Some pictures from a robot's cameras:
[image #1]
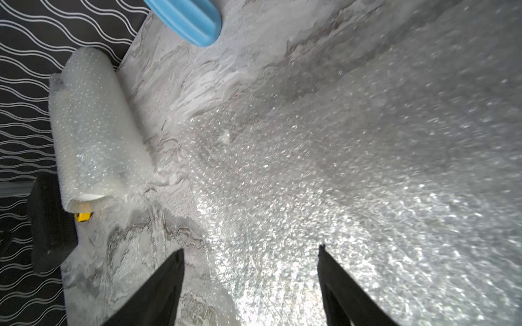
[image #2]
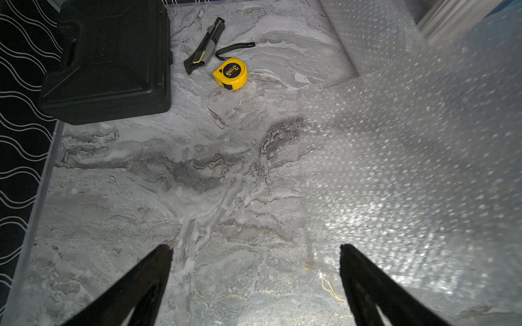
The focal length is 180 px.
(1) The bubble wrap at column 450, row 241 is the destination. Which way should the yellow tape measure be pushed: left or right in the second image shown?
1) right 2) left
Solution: 1)
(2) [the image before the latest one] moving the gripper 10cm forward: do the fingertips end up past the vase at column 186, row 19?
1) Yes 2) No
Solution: 2)
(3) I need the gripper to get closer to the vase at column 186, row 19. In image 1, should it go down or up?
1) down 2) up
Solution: 2)
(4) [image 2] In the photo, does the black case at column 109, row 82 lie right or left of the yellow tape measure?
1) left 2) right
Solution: 1)
